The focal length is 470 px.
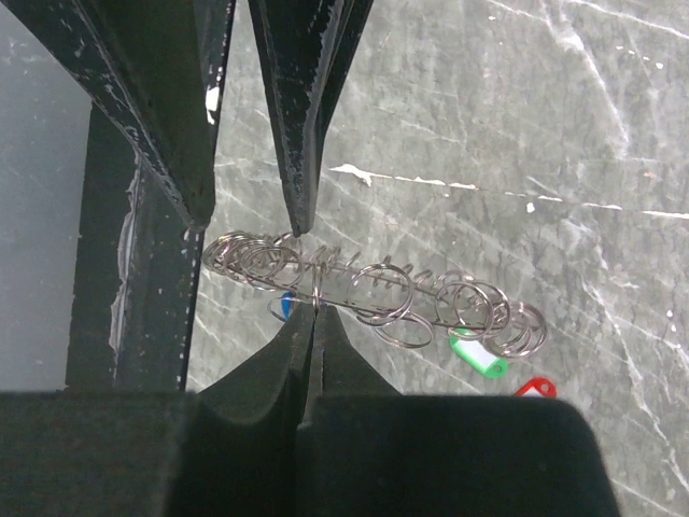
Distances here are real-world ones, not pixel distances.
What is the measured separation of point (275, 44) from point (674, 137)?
0.344 m

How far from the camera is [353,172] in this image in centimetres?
37.0

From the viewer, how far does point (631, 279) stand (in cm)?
33.9

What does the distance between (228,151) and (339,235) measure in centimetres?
11.8

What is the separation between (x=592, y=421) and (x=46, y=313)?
1.552 ft

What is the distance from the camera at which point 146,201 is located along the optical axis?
400mm

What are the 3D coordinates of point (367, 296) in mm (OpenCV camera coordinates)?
(18, 30, 373)

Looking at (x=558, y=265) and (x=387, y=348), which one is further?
(x=387, y=348)

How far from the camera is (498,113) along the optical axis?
348 mm

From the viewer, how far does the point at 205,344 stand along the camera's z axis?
402mm

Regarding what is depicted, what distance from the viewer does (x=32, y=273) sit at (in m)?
0.426

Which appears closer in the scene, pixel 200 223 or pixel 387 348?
pixel 200 223

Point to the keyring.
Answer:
(429, 291)

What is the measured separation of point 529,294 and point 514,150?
108mm

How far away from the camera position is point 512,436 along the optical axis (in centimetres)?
3.2

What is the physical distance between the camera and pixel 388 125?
36.3 cm

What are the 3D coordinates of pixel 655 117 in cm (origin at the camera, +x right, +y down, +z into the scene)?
(21.8, -9.9, 33.0)
